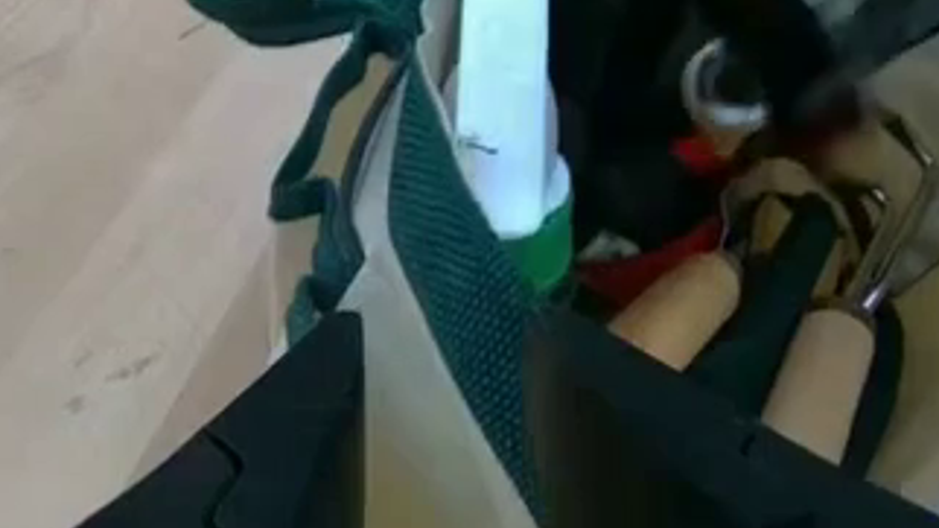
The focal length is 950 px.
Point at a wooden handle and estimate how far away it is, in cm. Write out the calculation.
Pixel: (680, 310)
Endpoints: (657, 282), (715, 331)
Apparent size = √((715 − 657)² + (331 − 282)²) = 76 px
True size ≈ 1.6 cm
Distance = focal length × true size / apparent size = 950 × 1.6 / 76 = 20.0 cm
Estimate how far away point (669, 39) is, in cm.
20.7
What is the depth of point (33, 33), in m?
0.337
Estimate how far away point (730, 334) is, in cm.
20.5
